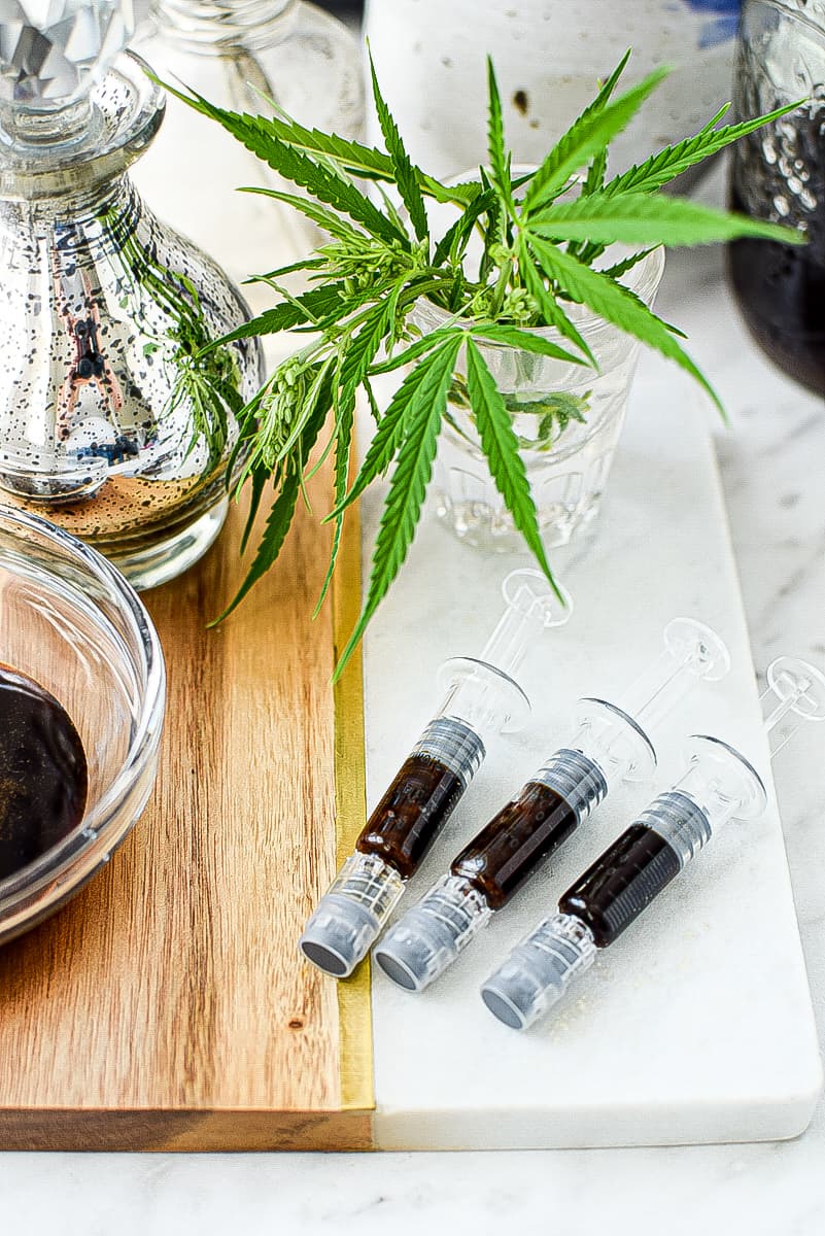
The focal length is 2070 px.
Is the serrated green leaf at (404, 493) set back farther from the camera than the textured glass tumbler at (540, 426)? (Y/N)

N

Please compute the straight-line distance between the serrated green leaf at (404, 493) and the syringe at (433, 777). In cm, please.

7.6 centimetres

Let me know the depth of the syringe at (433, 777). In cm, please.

46.1 centimetres

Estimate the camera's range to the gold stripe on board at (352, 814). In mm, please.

472 millimetres

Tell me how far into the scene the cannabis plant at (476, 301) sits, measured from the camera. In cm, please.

45.7 centimetres

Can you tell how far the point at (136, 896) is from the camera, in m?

0.457 metres

